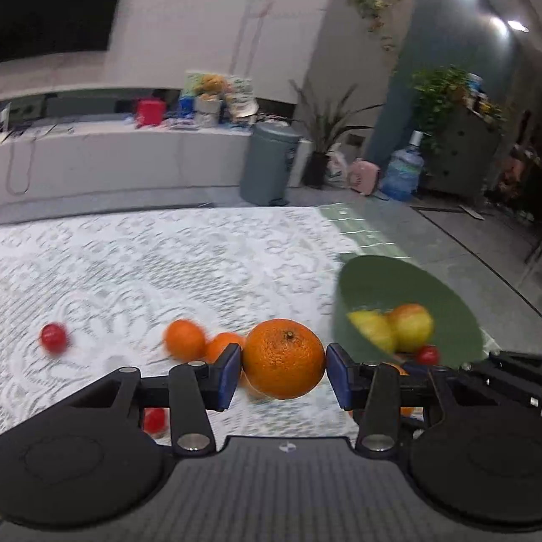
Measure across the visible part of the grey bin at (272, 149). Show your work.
Real size ≈ 23.6 cm
Edge pixels: (246, 159), (291, 169)
Size in pixels = √((291 - 246)² + (169 - 159)²) = 46 px
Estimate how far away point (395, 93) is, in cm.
207.1
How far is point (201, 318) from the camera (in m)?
0.350
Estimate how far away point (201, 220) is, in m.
0.522
